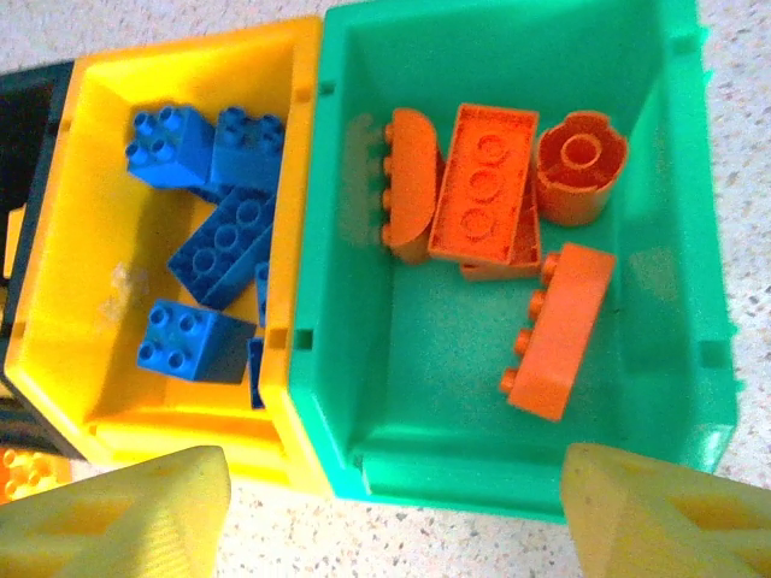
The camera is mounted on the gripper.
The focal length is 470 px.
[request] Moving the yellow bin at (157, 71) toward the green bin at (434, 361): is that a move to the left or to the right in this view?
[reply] right
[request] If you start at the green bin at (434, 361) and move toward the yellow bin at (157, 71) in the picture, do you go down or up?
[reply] up
